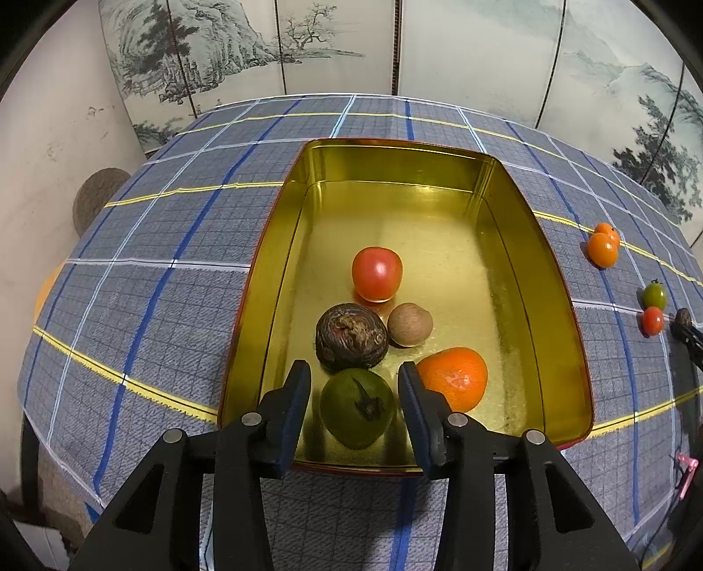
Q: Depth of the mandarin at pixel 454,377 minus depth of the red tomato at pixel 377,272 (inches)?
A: -1.4
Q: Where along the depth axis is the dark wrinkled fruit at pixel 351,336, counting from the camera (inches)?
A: 5.3
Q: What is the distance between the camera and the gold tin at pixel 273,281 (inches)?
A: 6.3
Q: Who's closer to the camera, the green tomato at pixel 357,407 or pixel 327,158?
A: green tomato at pixel 357,407
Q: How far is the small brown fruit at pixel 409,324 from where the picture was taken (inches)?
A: 5.6
